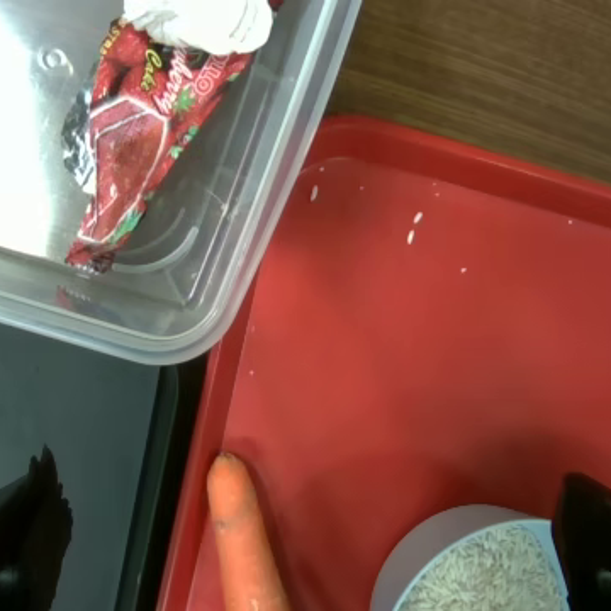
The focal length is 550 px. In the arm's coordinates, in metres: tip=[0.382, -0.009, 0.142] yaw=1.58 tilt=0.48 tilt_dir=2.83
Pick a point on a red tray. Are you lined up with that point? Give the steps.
Red tray: at (594, 333)
Spot straight below the gripper: (251, 383)
Offset right in the picture ≈ 0.171 m
Offset up in the picture ≈ 0.022 m
Picture right, in the arm's axes = (cos(yaw), sin(yaw)) = (cos(1.58), sin(1.58)) = (-0.009, 1.000)
Picture up, in the arm's axes = (-sin(yaw), cos(yaw)) = (-1.000, -0.009)
Move = offset right × picture right + offset up × picture up = 0.171 × (-0.009, 1.000) + 0.022 × (-1.000, -0.009) = (-0.024, 0.171) m
New position = tip + move = (0.382, -0.009) + (-0.024, 0.171) = (0.358, 0.162) m
Length of the move = √((-0.024)² + 0.171²) = 0.173 m
Lined up (within 0.02 m)? 0.173 ≥ 0.02, so no
